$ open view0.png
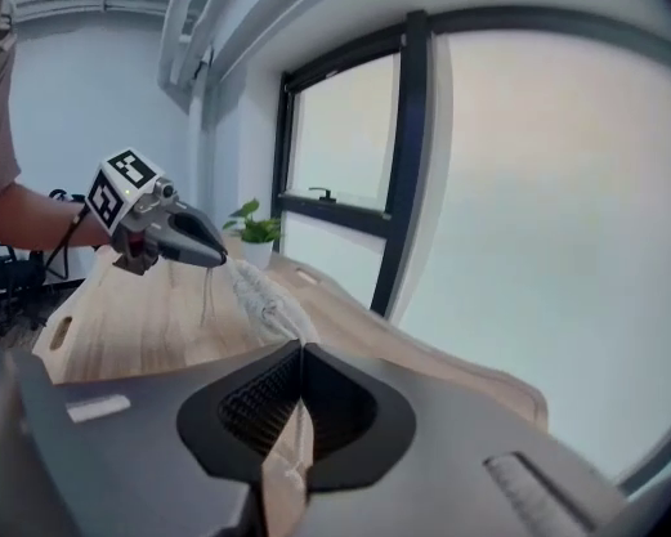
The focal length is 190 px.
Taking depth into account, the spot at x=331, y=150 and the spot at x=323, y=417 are 107.3 centimetres apart.
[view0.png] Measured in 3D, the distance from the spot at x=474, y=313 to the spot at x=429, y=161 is 58.1 centimetres.
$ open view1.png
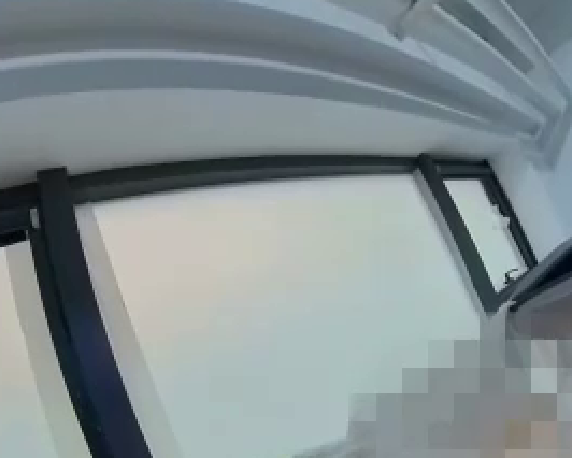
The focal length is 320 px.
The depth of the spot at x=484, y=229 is 185.5 centimetres.
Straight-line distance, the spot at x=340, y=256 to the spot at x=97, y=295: 81.5 centimetres.
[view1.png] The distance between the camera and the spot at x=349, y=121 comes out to 115.4 centimetres.
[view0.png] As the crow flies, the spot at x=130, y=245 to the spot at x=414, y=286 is 88.7 centimetres.
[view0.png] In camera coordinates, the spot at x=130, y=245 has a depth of 15.7 centimetres.
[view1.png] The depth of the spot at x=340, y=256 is 119.0 centimetres.
